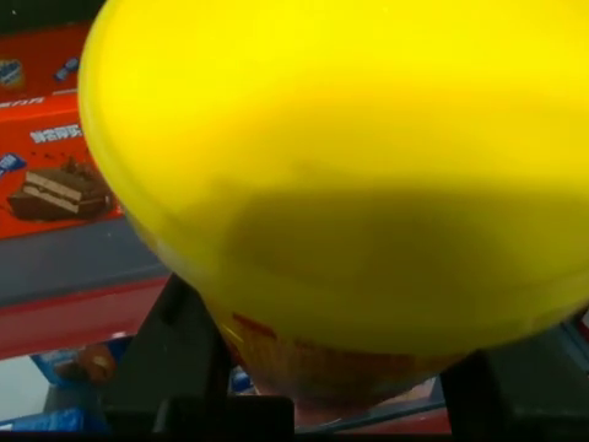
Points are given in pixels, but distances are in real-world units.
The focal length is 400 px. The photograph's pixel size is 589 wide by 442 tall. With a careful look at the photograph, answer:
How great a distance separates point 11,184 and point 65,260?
6.6 cm

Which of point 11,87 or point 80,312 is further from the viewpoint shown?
point 11,87

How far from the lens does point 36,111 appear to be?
261 mm

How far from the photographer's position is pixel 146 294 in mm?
274

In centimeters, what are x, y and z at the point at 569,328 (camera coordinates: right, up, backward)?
(45.3, -17.7, -64.6)

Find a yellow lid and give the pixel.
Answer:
[382, 160]

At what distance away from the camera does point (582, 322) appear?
2.070 feet

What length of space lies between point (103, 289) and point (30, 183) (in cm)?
9.6

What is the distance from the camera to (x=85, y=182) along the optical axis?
29.5cm

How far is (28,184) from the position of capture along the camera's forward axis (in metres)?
0.288

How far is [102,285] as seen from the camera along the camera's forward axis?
0.278 m

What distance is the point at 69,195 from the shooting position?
11.76 inches

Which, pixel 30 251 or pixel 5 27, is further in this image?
pixel 5 27

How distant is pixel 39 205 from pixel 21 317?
0.276ft

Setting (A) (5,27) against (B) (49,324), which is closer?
(B) (49,324)

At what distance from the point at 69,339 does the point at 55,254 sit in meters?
0.067

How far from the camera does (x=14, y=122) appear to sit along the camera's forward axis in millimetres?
258

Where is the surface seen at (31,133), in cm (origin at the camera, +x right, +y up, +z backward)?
(-17.5, 5.8, -26.4)
